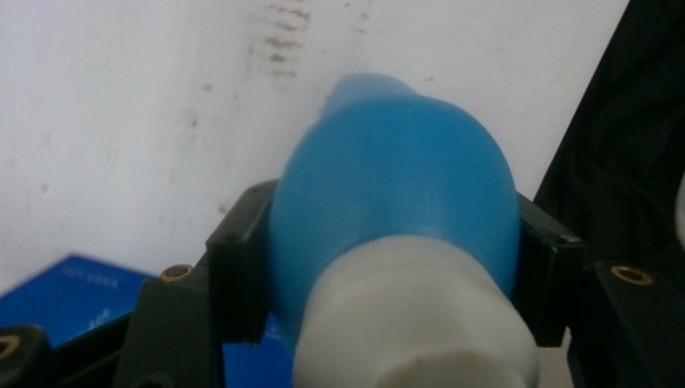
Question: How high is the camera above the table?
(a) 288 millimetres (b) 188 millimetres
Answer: a

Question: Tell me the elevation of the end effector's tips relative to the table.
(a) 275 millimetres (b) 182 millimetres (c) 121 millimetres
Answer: b

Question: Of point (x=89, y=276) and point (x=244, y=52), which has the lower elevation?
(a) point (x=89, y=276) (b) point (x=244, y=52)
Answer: b

